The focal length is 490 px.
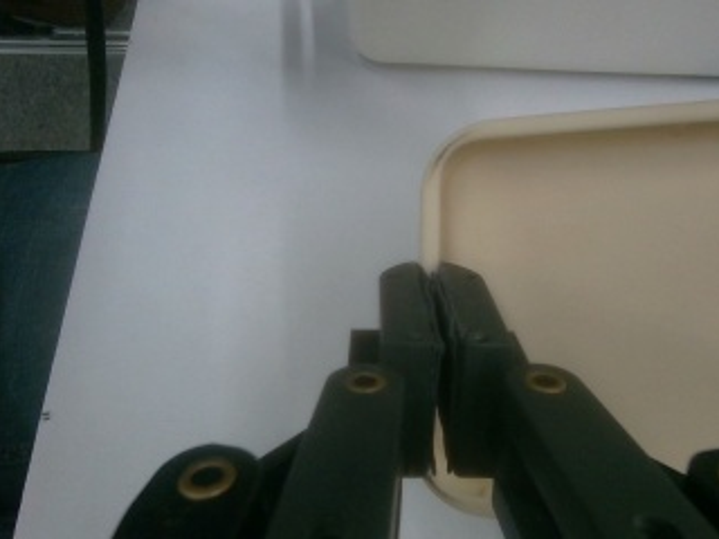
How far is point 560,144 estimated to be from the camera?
0.503ft

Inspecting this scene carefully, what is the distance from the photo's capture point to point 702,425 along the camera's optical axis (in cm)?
13.0

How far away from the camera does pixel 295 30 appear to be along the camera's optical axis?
0.937 ft

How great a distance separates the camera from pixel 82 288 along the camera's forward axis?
19.6 centimetres

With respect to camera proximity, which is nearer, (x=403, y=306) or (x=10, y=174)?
(x=403, y=306)

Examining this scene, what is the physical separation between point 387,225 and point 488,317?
139mm

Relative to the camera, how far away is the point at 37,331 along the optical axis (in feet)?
0.801

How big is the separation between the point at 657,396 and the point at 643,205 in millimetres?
58

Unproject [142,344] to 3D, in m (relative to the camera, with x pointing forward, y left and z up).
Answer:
(0.187, 0.081, -0.028)

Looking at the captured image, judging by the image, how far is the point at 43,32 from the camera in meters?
1.182

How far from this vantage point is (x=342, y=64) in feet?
0.900

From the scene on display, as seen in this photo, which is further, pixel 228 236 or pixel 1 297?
pixel 1 297

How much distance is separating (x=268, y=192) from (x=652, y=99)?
23.3cm

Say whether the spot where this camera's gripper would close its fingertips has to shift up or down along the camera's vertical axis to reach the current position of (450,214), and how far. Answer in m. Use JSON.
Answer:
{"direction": "up", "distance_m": 0.024}

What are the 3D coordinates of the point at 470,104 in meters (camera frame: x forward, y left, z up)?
(0.267, -0.062, 0.091)

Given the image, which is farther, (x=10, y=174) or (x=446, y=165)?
(x=10, y=174)

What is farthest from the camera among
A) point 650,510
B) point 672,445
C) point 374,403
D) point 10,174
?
point 10,174

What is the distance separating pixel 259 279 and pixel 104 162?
0.312 feet

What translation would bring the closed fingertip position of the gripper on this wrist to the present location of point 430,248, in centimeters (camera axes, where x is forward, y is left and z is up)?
(2.6, -0.6, 1.2)

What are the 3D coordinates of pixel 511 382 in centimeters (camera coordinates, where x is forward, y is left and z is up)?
(7.2, -2.3, -1.7)

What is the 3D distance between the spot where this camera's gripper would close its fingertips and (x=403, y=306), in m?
0.018

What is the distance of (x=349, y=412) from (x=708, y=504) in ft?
0.144

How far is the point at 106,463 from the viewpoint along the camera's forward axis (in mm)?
166

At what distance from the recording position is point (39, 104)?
1.082 meters

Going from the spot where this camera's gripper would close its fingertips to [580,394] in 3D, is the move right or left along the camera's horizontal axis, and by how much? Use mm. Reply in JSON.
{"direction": "right", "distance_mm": 18}

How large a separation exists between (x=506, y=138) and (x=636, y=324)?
0.068 meters

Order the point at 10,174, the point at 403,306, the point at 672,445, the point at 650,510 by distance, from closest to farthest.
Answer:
1. the point at 650,510
2. the point at 403,306
3. the point at 672,445
4. the point at 10,174
